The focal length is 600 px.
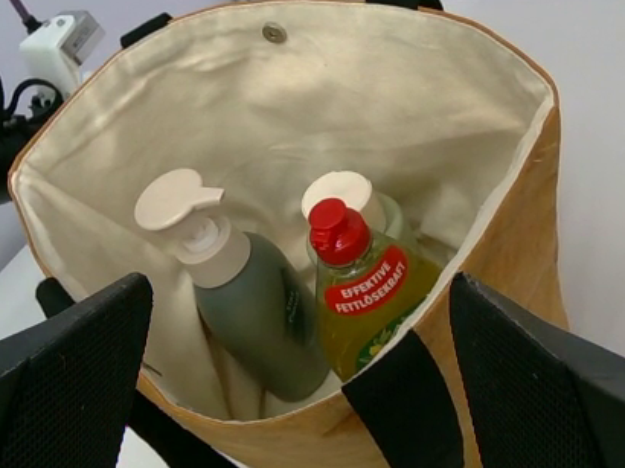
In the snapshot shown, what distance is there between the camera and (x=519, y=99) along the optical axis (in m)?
0.266

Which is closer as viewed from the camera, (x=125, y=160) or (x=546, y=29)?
(x=125, y=160)

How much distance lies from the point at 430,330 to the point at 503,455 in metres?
0.092

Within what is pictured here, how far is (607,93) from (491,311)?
0.510 meters

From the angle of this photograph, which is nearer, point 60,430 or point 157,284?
point 60,430

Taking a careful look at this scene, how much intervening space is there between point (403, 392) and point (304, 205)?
0.633 ft

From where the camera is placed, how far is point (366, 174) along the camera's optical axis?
41.3 centimetres

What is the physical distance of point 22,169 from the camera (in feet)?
1.091

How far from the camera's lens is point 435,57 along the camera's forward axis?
0.297 metres

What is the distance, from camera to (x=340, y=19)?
320 millimetres

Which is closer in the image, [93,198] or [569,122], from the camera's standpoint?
[93,198]

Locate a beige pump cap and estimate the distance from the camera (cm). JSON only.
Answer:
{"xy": [214, 249], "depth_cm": 36.6}

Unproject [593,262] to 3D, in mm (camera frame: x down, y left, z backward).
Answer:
(22, -212, -450)

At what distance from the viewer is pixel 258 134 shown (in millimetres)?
430

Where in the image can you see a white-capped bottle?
(339,191)

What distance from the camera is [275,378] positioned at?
1.440 ft

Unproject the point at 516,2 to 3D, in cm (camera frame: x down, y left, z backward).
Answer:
(-27.2, -23.8, -69.0)

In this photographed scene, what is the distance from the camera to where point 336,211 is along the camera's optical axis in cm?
28.6

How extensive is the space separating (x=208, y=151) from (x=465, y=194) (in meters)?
0.182
